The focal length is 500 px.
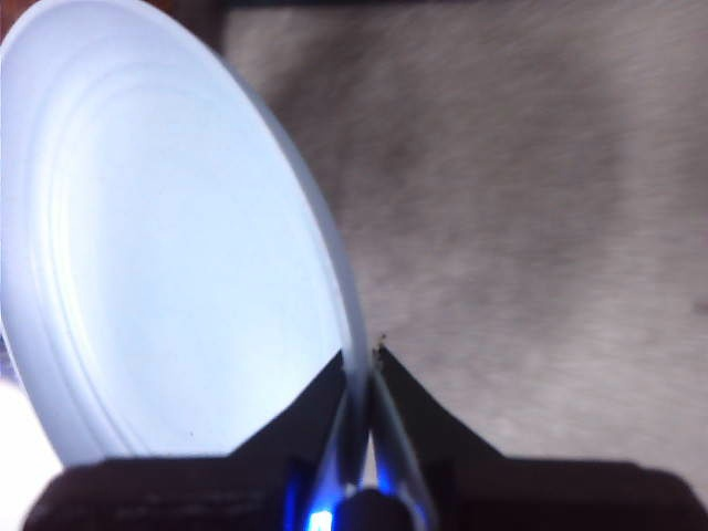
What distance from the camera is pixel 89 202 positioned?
20.2 cm

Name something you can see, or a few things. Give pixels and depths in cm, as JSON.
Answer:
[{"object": "blue plate", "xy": [167, 232], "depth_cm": 18.3}]

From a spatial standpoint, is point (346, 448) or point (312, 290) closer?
point (346, 448)

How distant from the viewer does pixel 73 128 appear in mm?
188

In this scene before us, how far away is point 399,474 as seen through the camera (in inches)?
3.53

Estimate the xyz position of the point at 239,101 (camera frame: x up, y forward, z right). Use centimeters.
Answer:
(3.7, 11.4, -2.8)

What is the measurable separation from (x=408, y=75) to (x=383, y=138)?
0.033 meters

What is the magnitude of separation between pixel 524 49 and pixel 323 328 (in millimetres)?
162

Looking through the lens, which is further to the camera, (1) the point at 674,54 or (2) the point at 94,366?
(2) the point at 94,366

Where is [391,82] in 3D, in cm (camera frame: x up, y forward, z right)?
(9.2, 25.4, 1.4)

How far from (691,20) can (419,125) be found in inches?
4.59

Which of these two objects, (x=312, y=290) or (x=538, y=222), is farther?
(x=538, y=222)

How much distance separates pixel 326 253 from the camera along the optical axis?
0.108m

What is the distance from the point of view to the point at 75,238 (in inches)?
8.37

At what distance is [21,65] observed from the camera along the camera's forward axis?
17.3 centimetres

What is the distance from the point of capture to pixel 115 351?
0.713ft

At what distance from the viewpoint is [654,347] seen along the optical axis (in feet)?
0.661

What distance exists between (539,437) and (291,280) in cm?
14.3
